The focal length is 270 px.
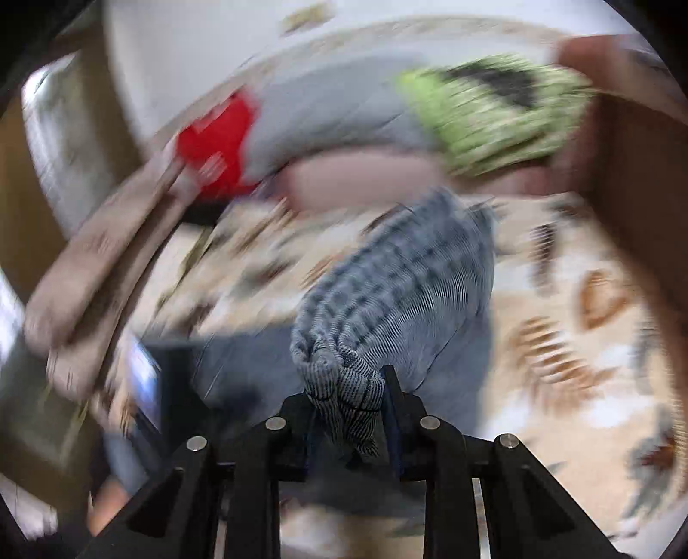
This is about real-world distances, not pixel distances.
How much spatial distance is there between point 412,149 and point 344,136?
17.8cm

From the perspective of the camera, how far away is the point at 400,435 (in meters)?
0.074

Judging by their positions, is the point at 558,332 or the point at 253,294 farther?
the point at 253,294

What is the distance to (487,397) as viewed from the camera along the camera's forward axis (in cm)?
24.1

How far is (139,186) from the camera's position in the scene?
54.4 centimetres

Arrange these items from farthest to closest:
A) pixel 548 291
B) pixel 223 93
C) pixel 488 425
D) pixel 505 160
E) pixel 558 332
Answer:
pixel 223 93
pixel 505 160
pixel 548 291
pixel 558 332
pixel 488 425

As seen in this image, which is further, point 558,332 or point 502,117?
point 502,117

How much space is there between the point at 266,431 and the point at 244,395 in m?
0.254

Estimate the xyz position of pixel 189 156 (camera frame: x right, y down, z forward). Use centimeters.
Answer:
(-48.7, -44.7, 61.3)

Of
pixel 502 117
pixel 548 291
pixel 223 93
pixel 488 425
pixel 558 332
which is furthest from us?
pixel 223 93

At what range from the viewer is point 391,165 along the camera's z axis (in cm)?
60.8

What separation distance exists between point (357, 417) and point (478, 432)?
0.181 meters

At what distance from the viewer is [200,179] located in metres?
0.703

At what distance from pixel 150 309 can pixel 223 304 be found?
24.9cm

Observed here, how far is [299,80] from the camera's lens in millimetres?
596

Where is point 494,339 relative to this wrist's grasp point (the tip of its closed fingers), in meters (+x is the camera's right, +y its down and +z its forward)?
(0.176, 0.009, 0.155)

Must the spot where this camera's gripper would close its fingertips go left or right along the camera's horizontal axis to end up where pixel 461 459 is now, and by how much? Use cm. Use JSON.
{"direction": "right", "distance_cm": 3.0}

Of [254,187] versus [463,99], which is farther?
[254,187]

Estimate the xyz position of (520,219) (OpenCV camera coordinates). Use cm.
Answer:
(37.1, -17.7, 46.1)

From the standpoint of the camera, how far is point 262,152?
662 millimetres

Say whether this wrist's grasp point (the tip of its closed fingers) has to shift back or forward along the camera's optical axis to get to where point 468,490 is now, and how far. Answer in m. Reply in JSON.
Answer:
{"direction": "back", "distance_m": 0.082}

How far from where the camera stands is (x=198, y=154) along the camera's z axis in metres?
0.615

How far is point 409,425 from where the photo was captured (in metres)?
0.077

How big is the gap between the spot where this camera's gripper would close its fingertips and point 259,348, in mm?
249

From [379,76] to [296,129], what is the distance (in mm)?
279

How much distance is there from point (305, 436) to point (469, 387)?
23.5 cm

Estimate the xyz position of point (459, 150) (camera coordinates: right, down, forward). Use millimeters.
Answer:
(252, -344, 490)
